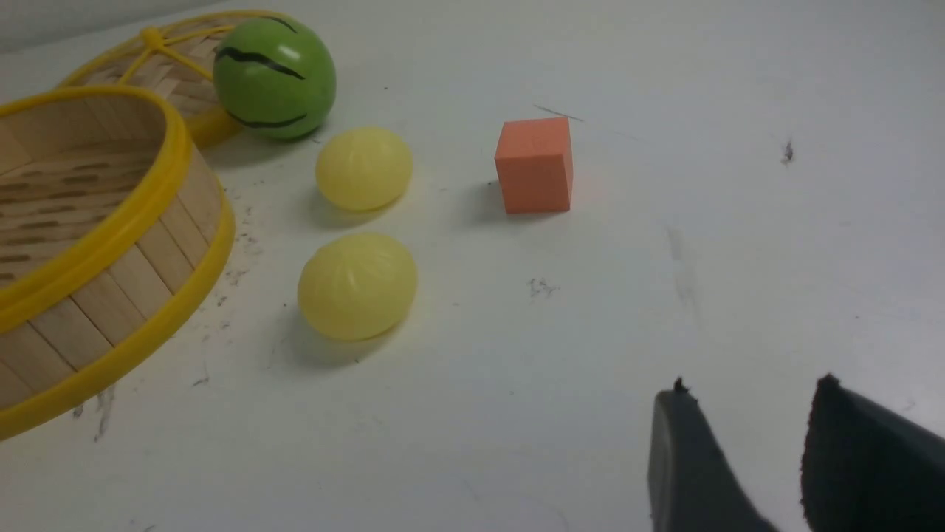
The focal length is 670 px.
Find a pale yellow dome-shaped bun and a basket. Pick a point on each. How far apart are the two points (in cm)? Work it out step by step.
Pale yellow dome-shaped bun: pixel (359, 272), depth ~ 29.0 cm
Basket: pixel (116, 215), depth ~ 30.4 cm
Gap across the image ~ 11.5 cm
Depth gap = 30.4 - 29.0 = 1.4 cm
Distance = sqrt(gap across the image**2 + depth gap**2) = sqrt(11.5**2 + 1.4**2) = 11.6 cm
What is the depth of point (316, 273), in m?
0.296
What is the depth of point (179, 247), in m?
0.334
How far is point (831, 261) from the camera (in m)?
0.290
